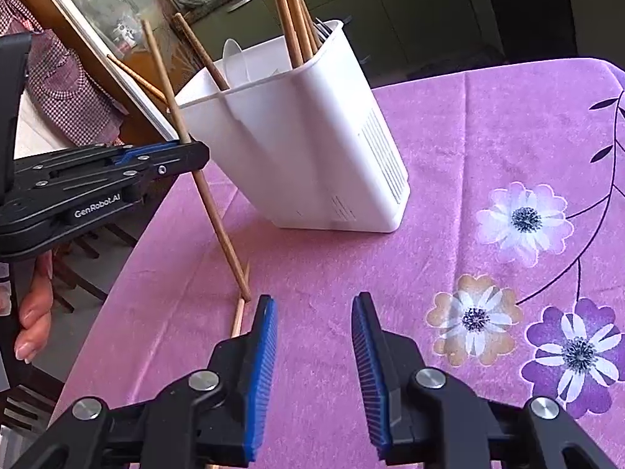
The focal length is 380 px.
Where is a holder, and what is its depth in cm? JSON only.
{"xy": [311, 142], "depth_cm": 24.4}
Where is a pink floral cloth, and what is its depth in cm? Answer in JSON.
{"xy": [529, 241], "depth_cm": 23.4}
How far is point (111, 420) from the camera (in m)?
0.066
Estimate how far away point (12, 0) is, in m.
0.899
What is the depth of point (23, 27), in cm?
96.0
